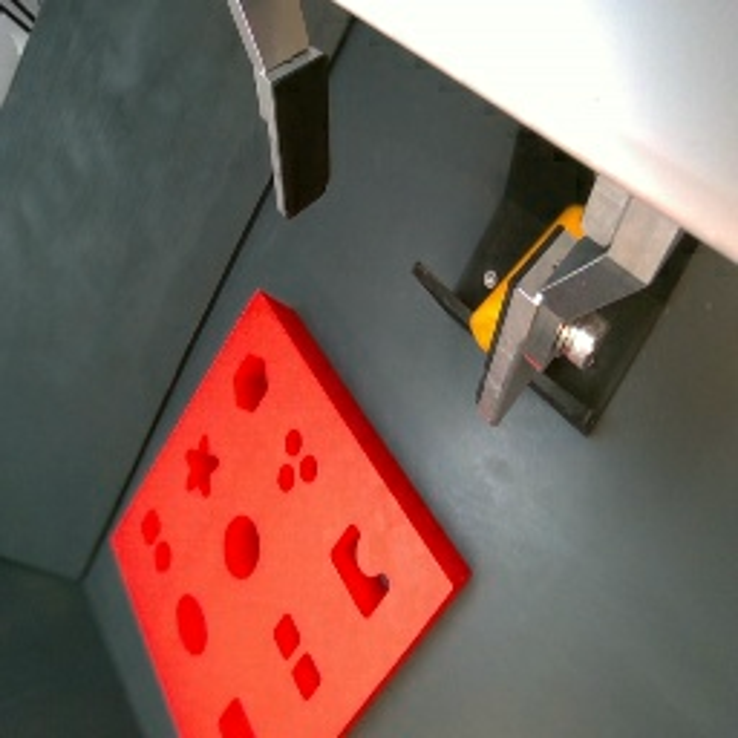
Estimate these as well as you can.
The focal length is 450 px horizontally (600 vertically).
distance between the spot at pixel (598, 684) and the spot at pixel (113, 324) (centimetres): 45.9
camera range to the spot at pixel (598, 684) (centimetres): 27.2
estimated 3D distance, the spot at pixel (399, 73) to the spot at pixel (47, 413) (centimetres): 41.9
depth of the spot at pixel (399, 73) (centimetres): 39.5
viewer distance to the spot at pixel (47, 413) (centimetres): 44.8
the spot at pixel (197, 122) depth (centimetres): 41.2
